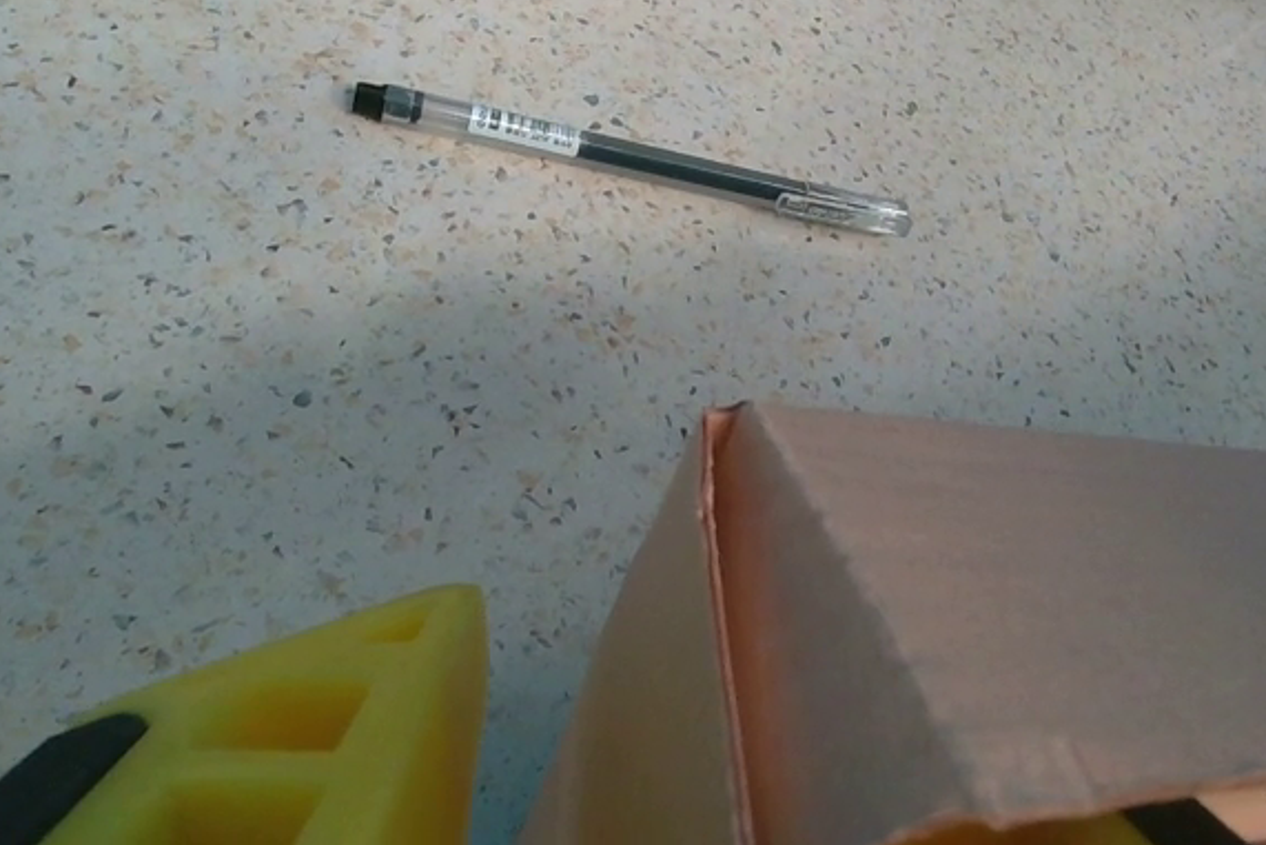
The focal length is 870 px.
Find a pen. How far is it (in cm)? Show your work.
Location: (624, 156)
Edge pixels: (346, 92), (910, 224)
Span in pixels = sqrt((910 - 346)^2 + (224 - 92)^2) = 579 px
Physical span ≈ 14.6 cm
Depth = focal length * physical span / span in pixels = 870 * 14.6 / 579 = 21.9 cm
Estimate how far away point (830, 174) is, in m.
0.24
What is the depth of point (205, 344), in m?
0.16
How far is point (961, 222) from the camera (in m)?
0.25
